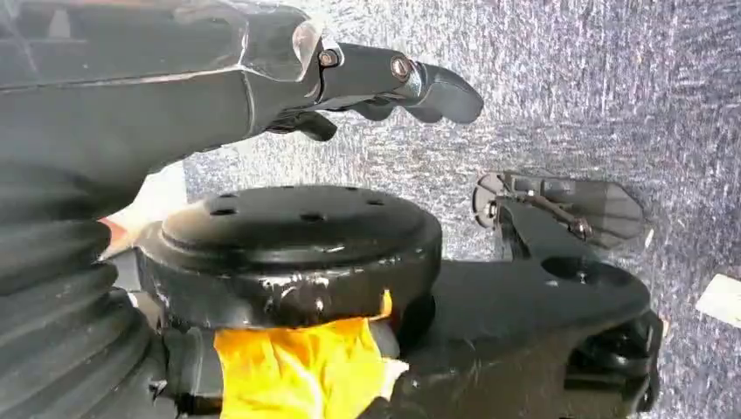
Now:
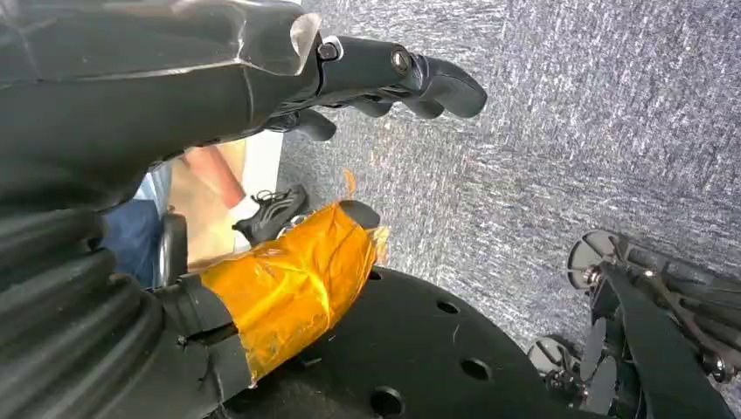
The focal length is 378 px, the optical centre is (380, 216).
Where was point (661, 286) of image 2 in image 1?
[543, 199]
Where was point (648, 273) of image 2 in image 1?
[531, 193]
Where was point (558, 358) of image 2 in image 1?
hidden
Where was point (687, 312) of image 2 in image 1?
[566, 214]
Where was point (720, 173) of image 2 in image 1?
[557, 102]
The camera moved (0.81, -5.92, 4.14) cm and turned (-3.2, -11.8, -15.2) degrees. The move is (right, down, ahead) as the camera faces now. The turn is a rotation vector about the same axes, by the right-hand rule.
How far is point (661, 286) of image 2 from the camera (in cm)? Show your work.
Match in image 1: (543, 199)
Lens distortion: small
With the camera's turn undone = (543, 199) rotated by (3.2, 11.8, 15.2) degrees = (647, 235)
Shift in y = 235 - 286 = -51 px
Pixels from centre = 235 - 216 = 19 px
Depth = (focal length × move down - pixels from centre × move ahead) / shift = (378 × (-5.92) - 19 × 4.14) / (-51) = (-2237.76 - 78.66) / (-51) = -2316.42 / (-51) = 45.4 cm
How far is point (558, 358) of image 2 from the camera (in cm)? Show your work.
Match in image 1: hidden, so can't triangulate
Depth by eye ≈ 56.4 cm
